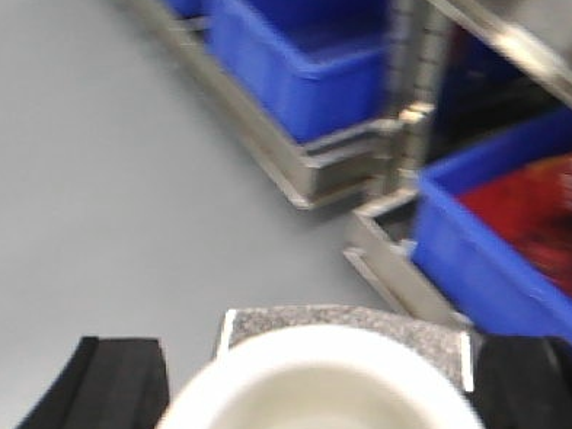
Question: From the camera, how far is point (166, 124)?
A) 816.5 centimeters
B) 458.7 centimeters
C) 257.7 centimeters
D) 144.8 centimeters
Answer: D

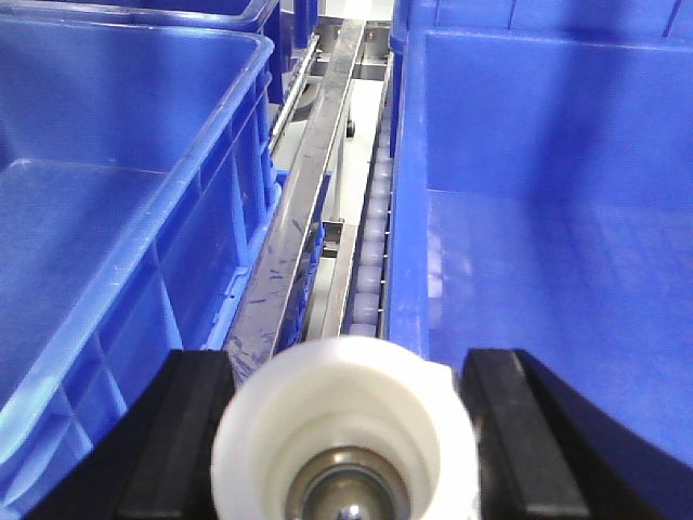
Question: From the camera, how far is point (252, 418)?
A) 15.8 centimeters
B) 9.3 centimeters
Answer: B

